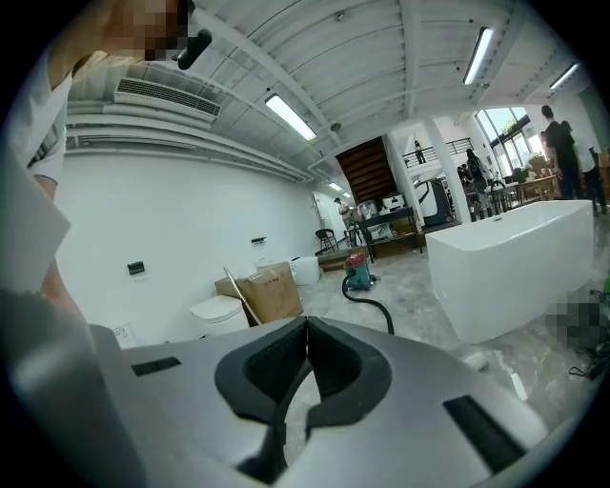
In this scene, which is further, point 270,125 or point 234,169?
point 234,169

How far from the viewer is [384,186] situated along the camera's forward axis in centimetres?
414.5

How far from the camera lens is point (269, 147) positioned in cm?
260.8

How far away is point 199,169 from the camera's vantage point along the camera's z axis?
1772 millimetres

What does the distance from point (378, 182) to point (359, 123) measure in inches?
79.18

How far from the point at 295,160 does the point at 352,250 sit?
8.866 feet

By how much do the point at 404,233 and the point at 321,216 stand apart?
288.0 cm

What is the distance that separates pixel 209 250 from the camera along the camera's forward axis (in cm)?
170.6

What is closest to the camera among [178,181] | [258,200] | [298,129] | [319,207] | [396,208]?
[178,181]

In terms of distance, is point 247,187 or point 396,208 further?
point 396,208

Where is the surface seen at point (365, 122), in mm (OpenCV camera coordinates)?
(1284, -2723, 2472)

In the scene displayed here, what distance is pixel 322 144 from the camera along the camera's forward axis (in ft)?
9.92

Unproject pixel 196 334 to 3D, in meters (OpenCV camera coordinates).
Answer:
(-1.277, 1.023, 1.264)

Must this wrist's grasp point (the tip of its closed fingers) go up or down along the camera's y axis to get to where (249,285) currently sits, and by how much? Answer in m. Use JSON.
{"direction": "down", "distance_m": 0.302}

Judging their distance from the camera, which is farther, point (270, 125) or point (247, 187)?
point (247, 187)

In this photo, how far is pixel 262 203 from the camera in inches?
109.69

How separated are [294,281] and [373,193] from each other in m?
4.25

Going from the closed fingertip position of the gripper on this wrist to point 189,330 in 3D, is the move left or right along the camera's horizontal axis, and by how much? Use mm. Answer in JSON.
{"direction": "left", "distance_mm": 1321}

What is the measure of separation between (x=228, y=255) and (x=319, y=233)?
265.8 cm

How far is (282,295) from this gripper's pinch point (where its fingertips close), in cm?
144.6

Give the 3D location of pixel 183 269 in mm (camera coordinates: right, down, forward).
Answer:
(-1454, 277, 1373)

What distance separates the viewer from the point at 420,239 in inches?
100.71

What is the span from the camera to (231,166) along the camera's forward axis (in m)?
2.30

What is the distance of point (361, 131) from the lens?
8.532 feet

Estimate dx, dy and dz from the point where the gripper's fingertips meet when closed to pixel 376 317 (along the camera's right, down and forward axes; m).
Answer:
(0.608, 0.580, 1.008)

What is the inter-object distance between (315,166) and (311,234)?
1.92 m

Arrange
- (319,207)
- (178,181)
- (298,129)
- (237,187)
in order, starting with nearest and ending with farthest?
1. (178,181)
2. (298,129)
3. (237,187)
4. (319,207)
